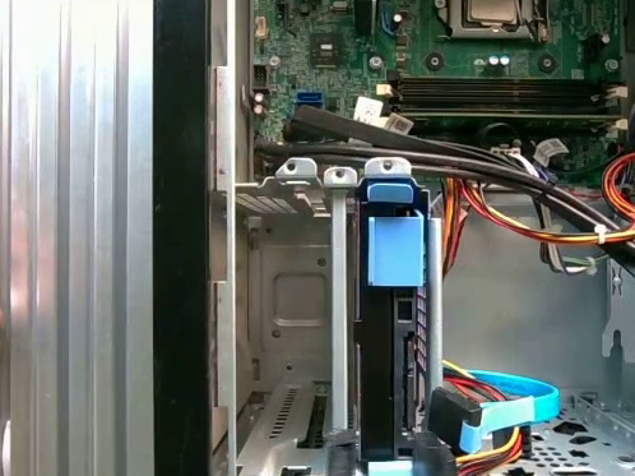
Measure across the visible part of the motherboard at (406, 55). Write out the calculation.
Actual size ≈ 24.3 cm
Edges: (254, 55), (621, 55)
Size in the image = 621 − 254 = 367 px
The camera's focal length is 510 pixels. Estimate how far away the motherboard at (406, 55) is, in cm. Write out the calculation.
Depth = focal length × actual size ÷ size in the image = 510 × 24.3 ÷ 367 = 33.8 cm
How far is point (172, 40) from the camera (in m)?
0.17
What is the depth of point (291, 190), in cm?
21.8
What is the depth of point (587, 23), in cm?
33.2
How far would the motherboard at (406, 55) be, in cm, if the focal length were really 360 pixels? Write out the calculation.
Depth = focal length × actual size ÷ size in the image = 360 × 24.3 ÷ 367 = 23.8 cm
